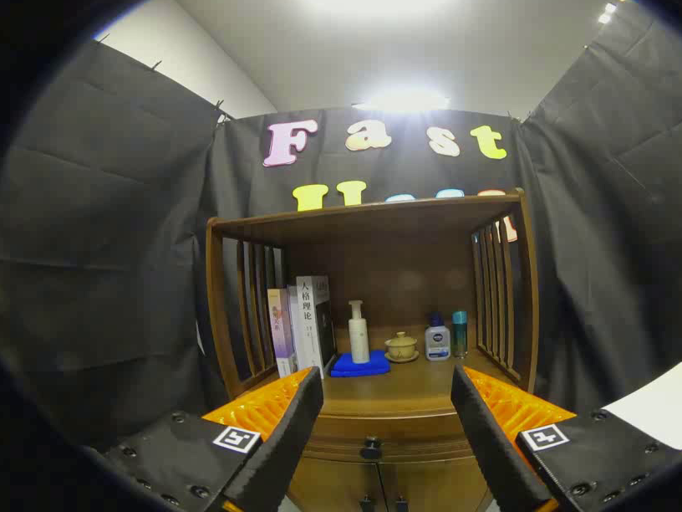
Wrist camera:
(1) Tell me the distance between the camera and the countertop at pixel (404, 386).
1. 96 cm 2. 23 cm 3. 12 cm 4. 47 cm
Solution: 4.
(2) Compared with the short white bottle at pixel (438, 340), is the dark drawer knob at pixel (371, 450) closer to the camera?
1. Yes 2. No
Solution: 1.
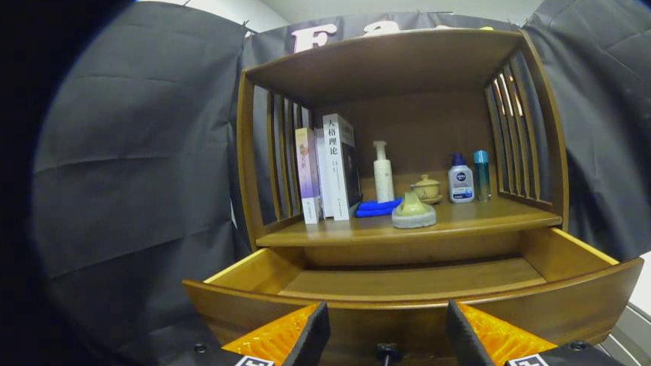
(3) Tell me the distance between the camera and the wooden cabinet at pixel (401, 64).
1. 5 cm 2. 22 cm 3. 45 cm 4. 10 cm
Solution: 3.
